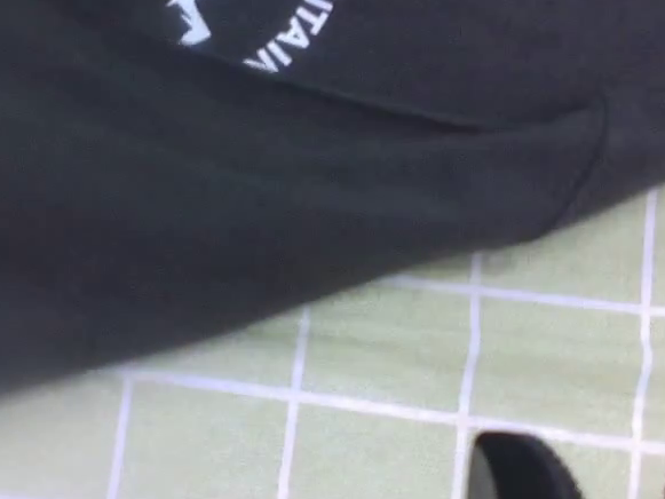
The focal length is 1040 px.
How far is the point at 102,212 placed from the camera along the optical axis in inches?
11.68

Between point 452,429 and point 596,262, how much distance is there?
0.064 metres

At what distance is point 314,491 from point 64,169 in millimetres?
117

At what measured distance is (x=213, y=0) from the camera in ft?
1.017

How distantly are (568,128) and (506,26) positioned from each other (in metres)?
0.036

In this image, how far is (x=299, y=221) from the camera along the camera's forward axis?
0.990ft

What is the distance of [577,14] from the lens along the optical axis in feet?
1.041

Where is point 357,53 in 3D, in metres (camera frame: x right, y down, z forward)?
(0.007, -0.059, 0.311)

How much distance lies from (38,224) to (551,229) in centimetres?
14.8

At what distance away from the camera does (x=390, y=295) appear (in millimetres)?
304

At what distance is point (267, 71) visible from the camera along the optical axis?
12.12 inches

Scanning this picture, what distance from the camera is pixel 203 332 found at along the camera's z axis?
297 millimetres

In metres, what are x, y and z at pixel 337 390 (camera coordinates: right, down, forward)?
(0.001, 0.041, 0.299)

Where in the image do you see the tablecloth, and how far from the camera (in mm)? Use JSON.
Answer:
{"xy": [189, 472], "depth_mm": 293}

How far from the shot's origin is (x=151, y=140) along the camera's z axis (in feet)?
0.989
